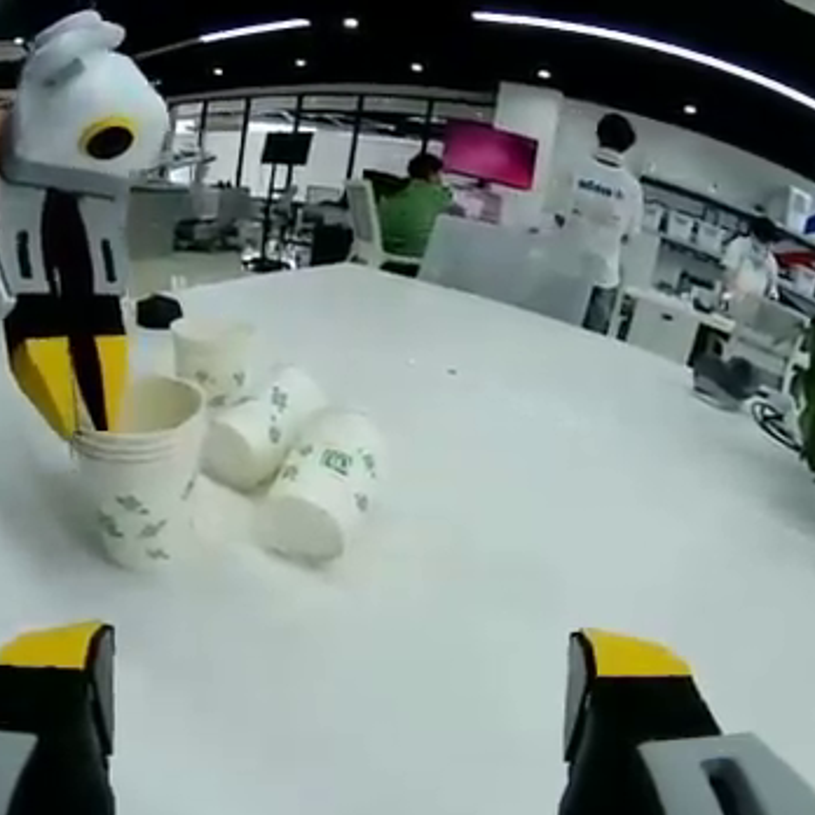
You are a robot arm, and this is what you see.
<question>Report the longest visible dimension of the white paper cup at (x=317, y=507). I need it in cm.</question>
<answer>around 9.7 centimeters</answer>
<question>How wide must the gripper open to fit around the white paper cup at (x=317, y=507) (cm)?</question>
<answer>That'd be about 5.3 centimeters.</answer>
